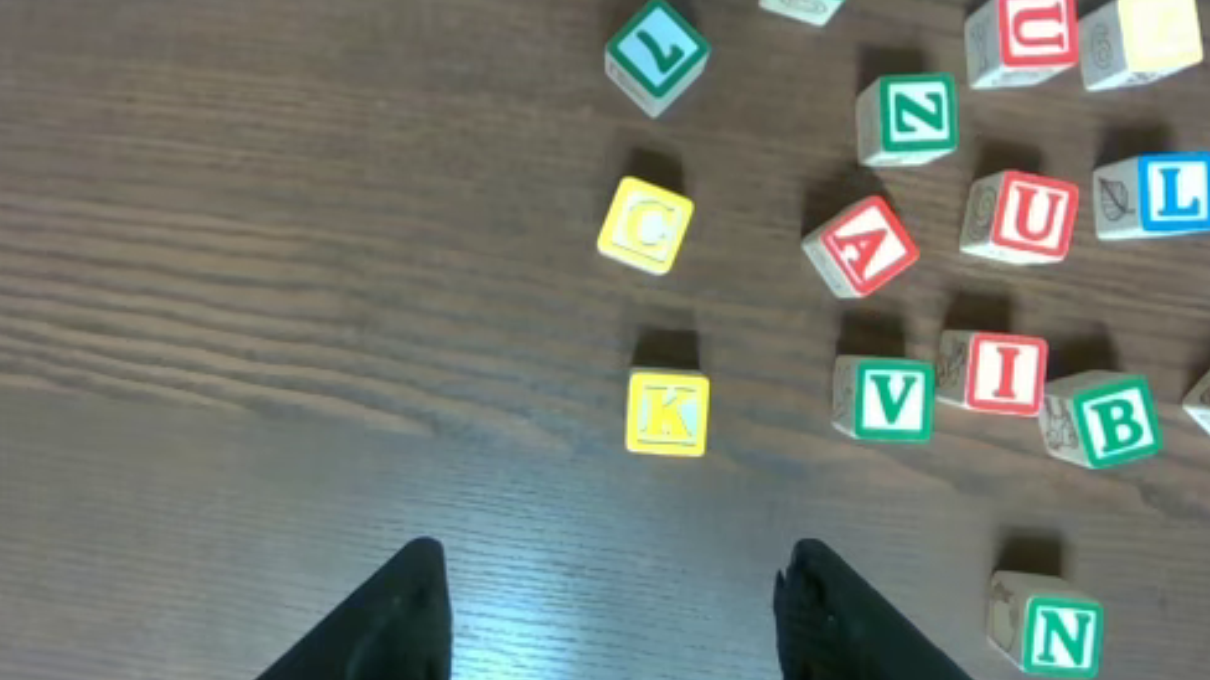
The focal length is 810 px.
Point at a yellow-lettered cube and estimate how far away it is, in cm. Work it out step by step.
Pixel: (648, 212)
Edge pixels: (631, 263), (659, 189)
Size in pixels = √((659 − 631)² + (263 − 189)²) = 79 px
Actual size ≈ 3.0 cm
Distance from the camera = focal length × actual size / size in pixels = 810 × 3.0 / 79 = 30.8 cm
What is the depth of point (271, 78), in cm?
33.9
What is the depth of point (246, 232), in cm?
33.8
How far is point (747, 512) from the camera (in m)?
0.336
